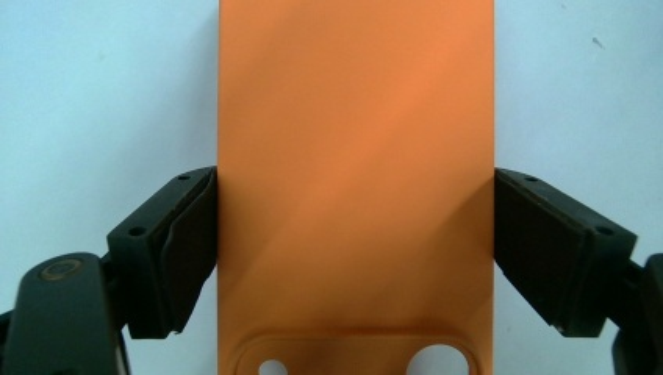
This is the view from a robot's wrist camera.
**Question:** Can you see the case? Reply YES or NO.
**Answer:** YES

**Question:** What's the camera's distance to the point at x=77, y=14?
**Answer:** 12.4 cm

